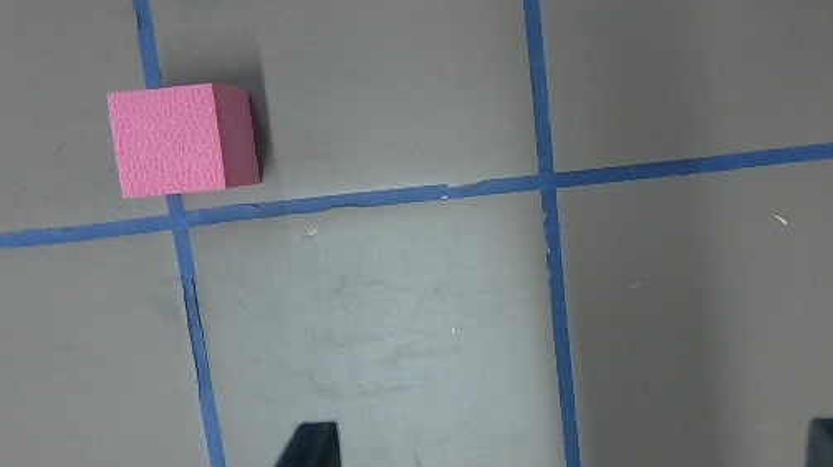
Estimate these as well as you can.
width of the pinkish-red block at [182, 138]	3.1in
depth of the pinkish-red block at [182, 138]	17.0in
